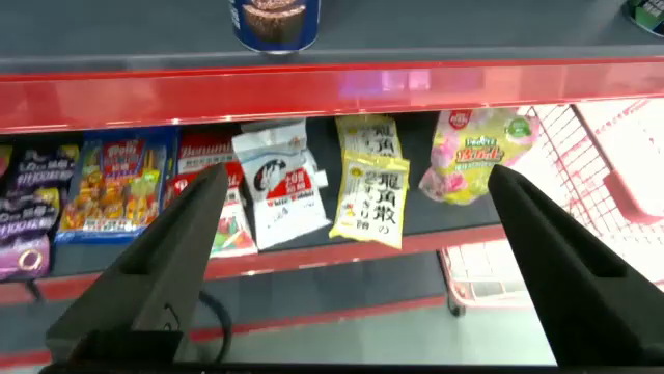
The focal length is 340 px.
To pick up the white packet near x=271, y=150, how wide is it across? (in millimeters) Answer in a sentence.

The true width of the white packet near x=271, y=150 is 119 mm.

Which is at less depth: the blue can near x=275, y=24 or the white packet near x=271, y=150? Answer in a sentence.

Comparing how far the blue can near x=275, y=24 and the white packet near x=271, y=150 are from the camera, the nearer is the blue can.

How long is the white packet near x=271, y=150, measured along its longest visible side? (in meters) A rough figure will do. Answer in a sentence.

The longest measurement of the white packet near x=271, y=150 is around 0.21 m.

